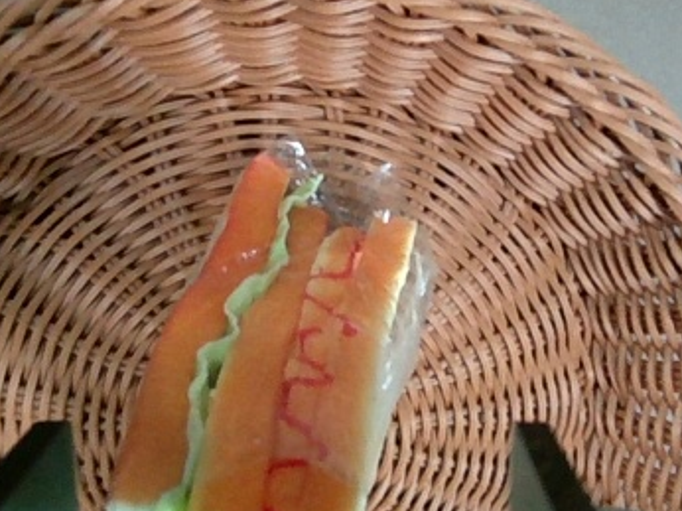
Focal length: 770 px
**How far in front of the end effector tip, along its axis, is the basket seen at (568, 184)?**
Roughly 7.6 centimetres

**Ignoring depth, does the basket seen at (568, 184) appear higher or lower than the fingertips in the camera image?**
Higher

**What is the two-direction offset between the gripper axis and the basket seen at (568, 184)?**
Right 7.7 centimetres and up 4.3 centimetres

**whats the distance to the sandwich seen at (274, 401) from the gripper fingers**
Roughly 1.9 centimetres

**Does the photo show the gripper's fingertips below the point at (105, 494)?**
No

